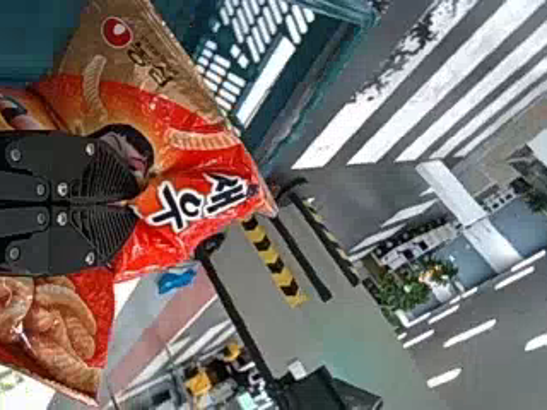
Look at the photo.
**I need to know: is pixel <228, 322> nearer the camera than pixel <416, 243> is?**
yes

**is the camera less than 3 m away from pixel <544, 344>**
no

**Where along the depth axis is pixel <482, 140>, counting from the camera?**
5.50 m

